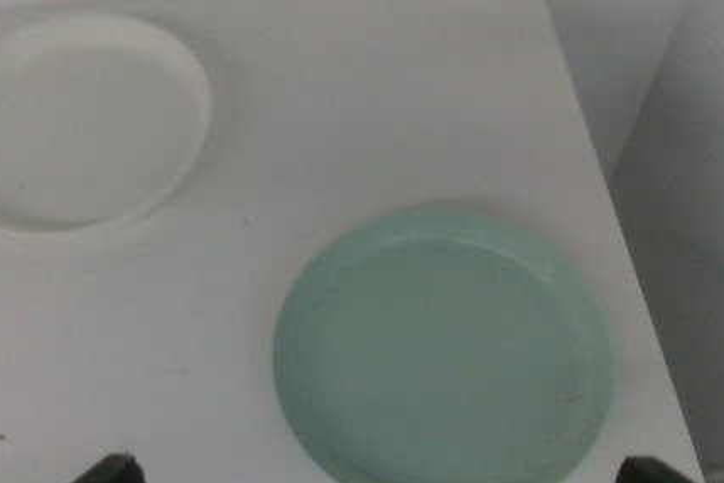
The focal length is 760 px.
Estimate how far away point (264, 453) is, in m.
0.410
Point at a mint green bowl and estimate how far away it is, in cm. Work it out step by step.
Location: (443, 370)
Endpoints: (274, 364), (610, 364)
Size in pixels = 610 - 274 = 336 px
True size ≈ 18.2 cm
Depth = focal length × true size / size in pixels = 760 × 18.2 / 336 = 41.2 cm
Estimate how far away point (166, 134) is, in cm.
50.2
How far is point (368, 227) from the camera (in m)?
0.453
